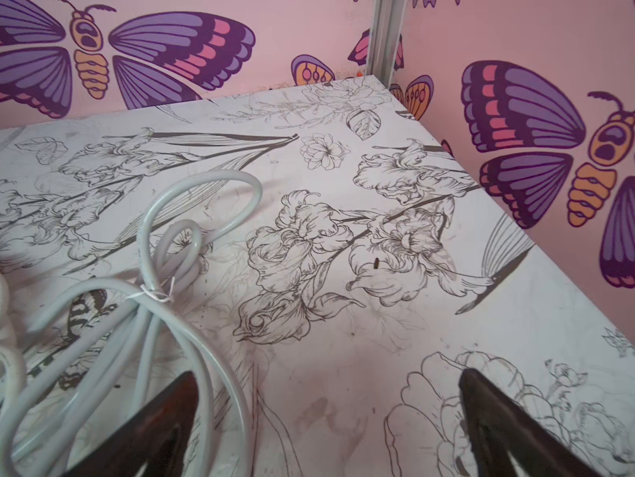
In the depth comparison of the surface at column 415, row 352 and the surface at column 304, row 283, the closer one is the surface at column 415, row 352.
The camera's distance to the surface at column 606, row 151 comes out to 19.4 cm.
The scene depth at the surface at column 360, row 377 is 17.5 cm.
